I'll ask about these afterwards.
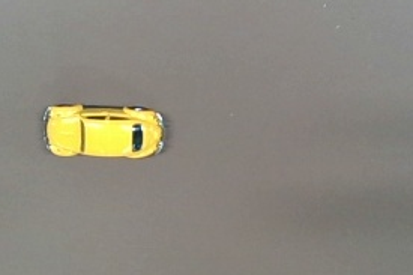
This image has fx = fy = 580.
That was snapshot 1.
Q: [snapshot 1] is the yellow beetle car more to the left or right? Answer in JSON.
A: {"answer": "left"}
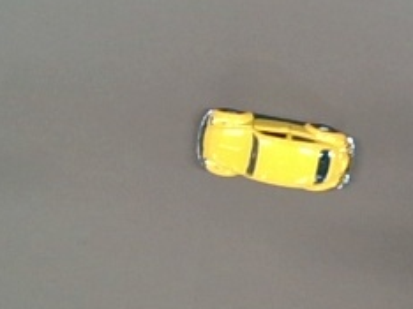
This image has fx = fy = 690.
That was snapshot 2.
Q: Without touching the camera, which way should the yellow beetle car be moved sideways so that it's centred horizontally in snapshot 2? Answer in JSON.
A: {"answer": "left"}
